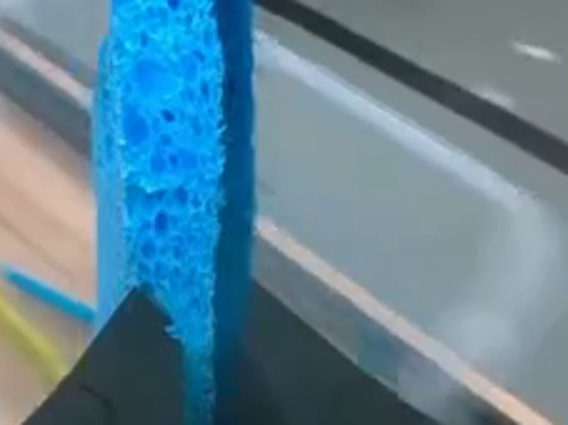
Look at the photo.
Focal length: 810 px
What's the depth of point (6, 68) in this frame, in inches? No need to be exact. Around 20 in.
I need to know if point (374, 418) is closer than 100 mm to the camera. yes
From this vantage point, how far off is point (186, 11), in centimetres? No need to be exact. Around 9 cm.
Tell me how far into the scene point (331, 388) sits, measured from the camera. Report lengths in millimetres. 75 mm from the camera.
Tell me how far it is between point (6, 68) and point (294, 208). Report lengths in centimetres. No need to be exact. My estimate is 25 cm.
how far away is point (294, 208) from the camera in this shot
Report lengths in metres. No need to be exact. Depth: 0.38 m.
